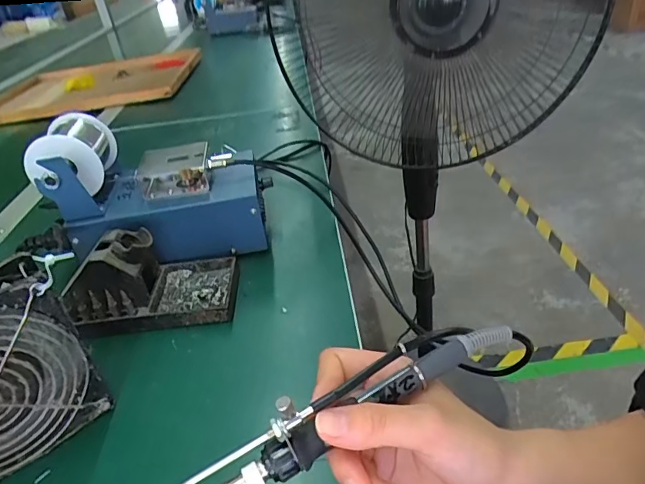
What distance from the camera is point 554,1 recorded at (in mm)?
552

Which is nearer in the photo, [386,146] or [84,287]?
[84,287]

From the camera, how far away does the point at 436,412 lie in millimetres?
229

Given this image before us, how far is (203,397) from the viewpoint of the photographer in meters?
0.34

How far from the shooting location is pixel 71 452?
31.0cm

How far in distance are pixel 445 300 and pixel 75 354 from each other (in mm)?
1308

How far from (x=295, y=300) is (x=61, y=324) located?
7.55 inches

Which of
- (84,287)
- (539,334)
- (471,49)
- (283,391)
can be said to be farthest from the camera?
(539,334)

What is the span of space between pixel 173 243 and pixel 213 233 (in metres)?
0.04

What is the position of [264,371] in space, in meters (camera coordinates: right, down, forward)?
(-0.044, 0.098, 0.357)

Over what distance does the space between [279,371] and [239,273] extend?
122 mm

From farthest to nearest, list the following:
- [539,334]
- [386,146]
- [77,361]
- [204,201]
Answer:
[539,334], [386,146], [204,201], [77,361]

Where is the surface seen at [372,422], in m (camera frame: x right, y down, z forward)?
(0.024, 0.085, 0.222)

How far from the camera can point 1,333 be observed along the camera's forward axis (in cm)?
26.8

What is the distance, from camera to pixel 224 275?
0.45 m

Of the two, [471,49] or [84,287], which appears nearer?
[84,287]

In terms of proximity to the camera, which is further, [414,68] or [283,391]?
[414,68]

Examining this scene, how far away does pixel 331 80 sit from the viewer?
0.64 meters

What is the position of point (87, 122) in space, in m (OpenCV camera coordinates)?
(-0.243, -0.123, 0.486)

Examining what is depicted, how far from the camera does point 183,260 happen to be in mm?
464

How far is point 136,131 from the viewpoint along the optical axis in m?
0.86

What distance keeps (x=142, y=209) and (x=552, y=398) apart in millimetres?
1105

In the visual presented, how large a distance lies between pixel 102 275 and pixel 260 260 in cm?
14.8
